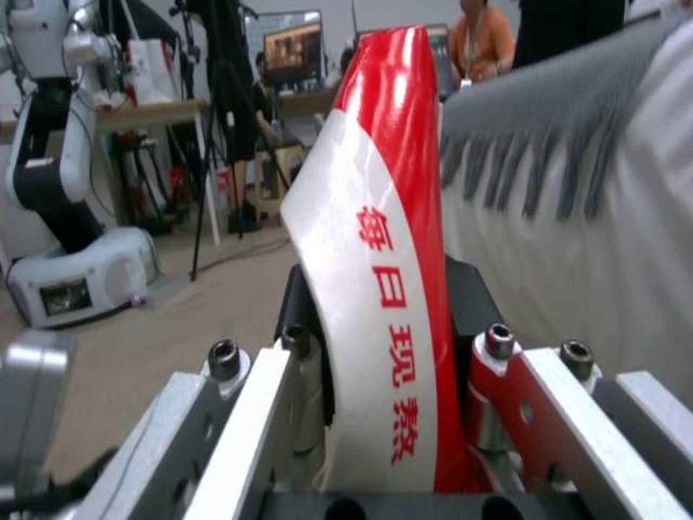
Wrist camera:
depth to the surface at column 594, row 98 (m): 0.392
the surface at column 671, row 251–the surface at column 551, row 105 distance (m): 0.202
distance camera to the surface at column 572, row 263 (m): 0.424
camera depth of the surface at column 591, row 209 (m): 0.390
